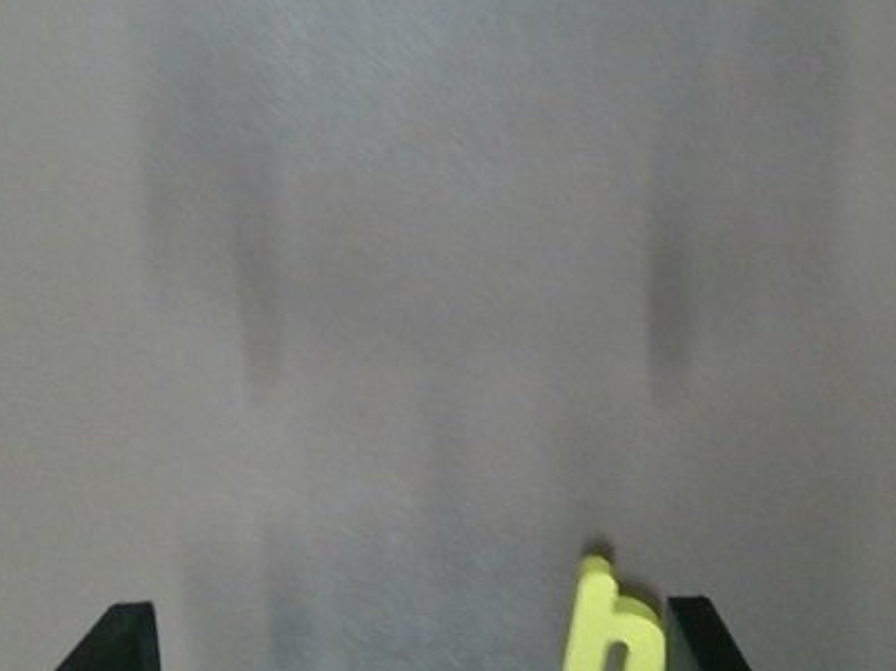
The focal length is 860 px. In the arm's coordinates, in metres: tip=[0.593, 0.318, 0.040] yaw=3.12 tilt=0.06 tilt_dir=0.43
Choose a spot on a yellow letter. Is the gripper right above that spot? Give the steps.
Yellow letter: at (608, 618)
Where the gripper would land: (434, 519)
Offset right in the picture ≈ 0.040 m
Offset up in the picture ≈ -0.022 m
Picture right, in the arm's axes = (cos(yaw), sin(yaw)) = (cos(3.12), sin(3.12)) = (-1.000, 0.022)
Picture up, in the arm's axes = (-sin(yaw), cos(yaw)) = (-0.022, -1.000)
Move = offset right · picture right + offset up · picture up = 0.040 · (-1.000, 0.022) + (-0.022) · (-0.022, -1.000) = (-0.040, 0.023) m
New position = tip + move = (0.593, 0.318) + (-0.040, 0.023) = (0.553, 0.341) m
Length of the move = √((-0.040)² + 0.023²) = 0.046 m
Lined up (within 0.02 m)? 0.046 ≥ 0.02, so no
